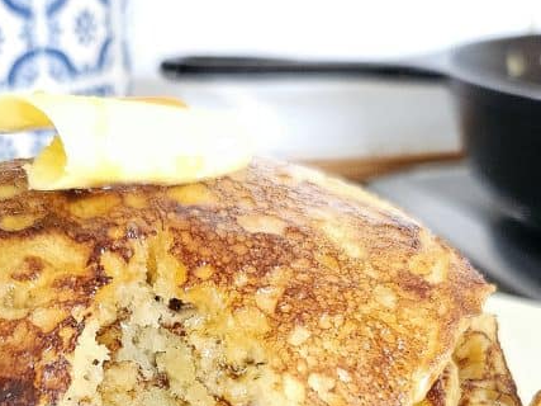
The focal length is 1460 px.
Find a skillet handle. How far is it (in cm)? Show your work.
Location: (293, 66)
Opposite edges: (161, 64), (446, 75)
Apparent size = √((446 − 161)² + (75 − 64)²) = 285 px
True size ≈ 11.8 cm
Depth = focal length × true size / apparent size = 1460 × 11.8 / 285 = 60.4 cm
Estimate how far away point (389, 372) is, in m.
0.39
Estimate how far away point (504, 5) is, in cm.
68.7
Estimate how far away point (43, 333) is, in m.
0.37
